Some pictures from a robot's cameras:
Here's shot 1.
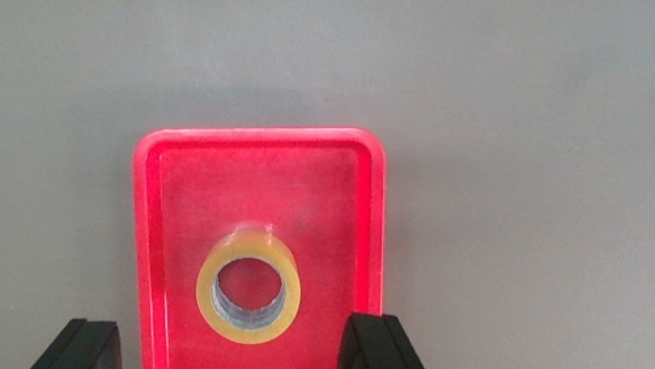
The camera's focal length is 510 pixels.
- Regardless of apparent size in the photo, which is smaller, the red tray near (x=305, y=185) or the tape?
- The tape
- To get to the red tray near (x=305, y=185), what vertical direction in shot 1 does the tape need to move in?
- Up
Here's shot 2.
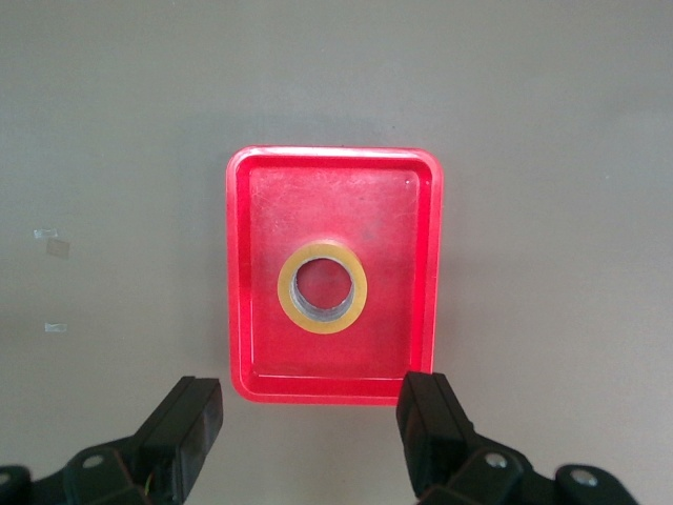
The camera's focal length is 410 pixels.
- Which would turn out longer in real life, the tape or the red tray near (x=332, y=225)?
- The red tray
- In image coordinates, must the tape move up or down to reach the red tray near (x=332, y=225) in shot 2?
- Up
